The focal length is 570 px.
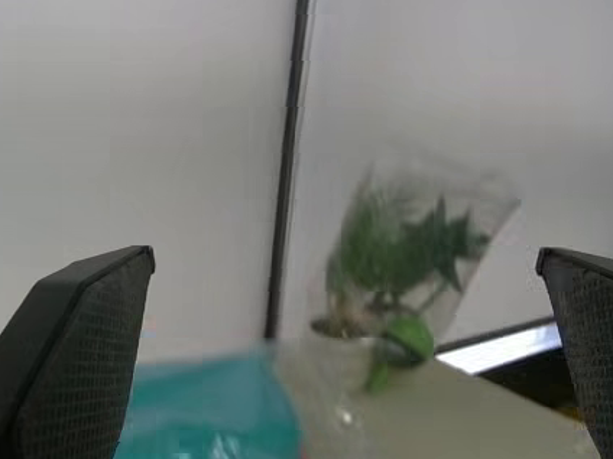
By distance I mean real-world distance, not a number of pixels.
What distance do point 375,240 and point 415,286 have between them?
0.368 ft

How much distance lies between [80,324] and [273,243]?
925mm

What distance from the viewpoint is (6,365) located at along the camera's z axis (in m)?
0.063

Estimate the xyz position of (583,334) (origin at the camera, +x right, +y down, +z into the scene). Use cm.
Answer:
(4.4, 1.7, 9.2)

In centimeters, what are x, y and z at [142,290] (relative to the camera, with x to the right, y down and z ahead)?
(-2.9, 1.1, 10.1)

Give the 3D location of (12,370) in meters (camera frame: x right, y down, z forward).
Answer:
(-0.033, 0.016, 0.062)

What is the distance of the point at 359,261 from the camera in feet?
2.321

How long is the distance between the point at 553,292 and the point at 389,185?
0.606 m

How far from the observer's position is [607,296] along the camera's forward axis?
0.084 meters

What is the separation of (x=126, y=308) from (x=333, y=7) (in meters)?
0.947

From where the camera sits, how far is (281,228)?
982 millimetres

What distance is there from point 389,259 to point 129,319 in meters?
0.652

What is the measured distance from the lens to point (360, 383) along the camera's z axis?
0.742 metres

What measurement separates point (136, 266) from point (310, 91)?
0.897 meters

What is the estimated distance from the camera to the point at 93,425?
0.075 metres

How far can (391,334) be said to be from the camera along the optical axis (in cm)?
73.3

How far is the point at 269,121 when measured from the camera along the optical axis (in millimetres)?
930

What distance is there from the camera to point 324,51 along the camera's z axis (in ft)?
3.155
